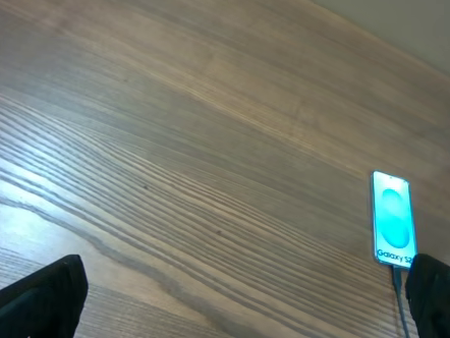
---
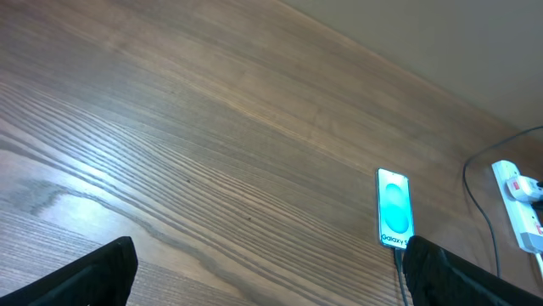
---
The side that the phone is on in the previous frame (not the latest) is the right.
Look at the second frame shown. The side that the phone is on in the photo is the right.
